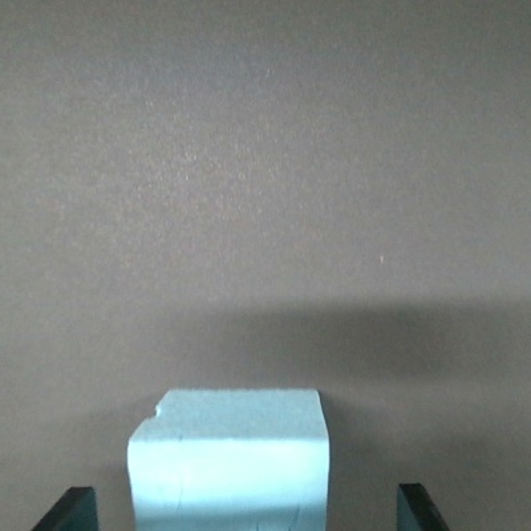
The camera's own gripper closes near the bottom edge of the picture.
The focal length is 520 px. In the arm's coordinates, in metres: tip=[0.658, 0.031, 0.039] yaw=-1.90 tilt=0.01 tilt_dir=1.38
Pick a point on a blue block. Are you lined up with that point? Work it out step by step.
Blue block: at (230, 511)
Where the gripper would land: (249, 518)
Offset right in the image ≈ -0.003 m
Offset up in the image ≈ 0.013 m
Image right, in the arm's axes = (cos(yaw), sin(yaw)) = (cos(-1.90), sin(-1.90)) = (-0.323, -0.946)
Image up, in the arm's axes = (-sin(yaw), cos(yaw)) = (0.946, -0.323)
Move = offset right · image right + offset up · image up = -0.003 · (-0.323, -0.946) + 0.013 · (0.946, -0.323) = (0.013, -0.001) m
Target = tip + move = (0.658, 0.031) + (0.013, -0.001) = (0.671, 0.030) m
Length of the move = √(0.013² + (-0.001)²) = 0.013 m
Lined up (within 0.02 m)? 0.013 < 0.02, so yes
